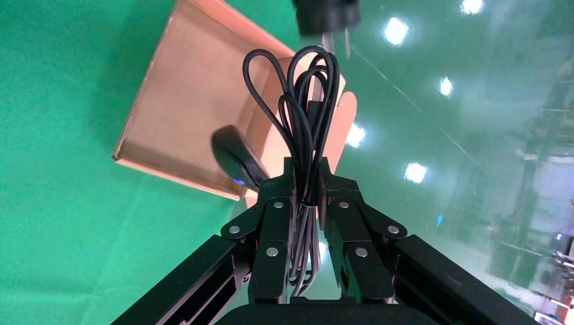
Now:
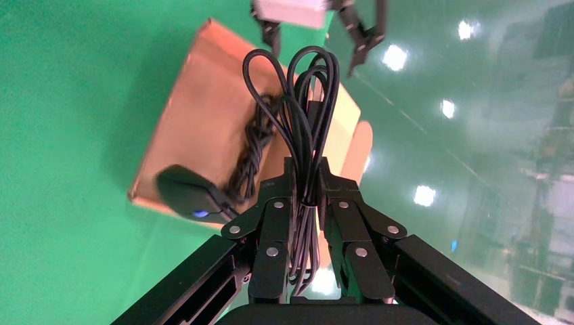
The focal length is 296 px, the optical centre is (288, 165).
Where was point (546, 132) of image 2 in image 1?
[541, 114]
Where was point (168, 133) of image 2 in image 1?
[152, 96]
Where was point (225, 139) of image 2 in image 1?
[210, 105]
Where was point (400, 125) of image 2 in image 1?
[391, 100]
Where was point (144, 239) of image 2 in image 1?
[128, 200]
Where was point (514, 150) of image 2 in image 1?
[507, 131]
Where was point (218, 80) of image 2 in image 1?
[204, 44]
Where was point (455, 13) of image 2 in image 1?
out of view
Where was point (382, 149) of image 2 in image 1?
[372, 123]
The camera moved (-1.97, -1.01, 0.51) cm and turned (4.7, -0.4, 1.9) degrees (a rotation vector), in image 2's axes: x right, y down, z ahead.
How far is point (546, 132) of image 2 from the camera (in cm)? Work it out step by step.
In image 1: (541, 114)
Lens distortion: small
Corrected for the turn = (541, 114) rotated by (-4.7, 0.4, -1.9) degrees = (540, 130)
Disparity in x = 540 − 546 = -6 px, too small to triangulate
Depth by eye ≈ 125.4 cm
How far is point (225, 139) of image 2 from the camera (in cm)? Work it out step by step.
In image 1: (210, 105)
Lens distortion: small
Corrected for the turn = (210, 105) rotated by (-4.7, 0.4, -1.9) degrees = (212, 133)
Disparity in x = 212 − 225 = -13 px
Pixels from centre = 212 − 288 = -76 px
Depth = (focal length × move right − pixels from centre × move ahead) / disparity = (296 × (-1.97) − (-76) × 0.51) / (-13) = (-583.12 − (-38.76)) / (-13) = -544.36 / (-13) = 41.9 cm
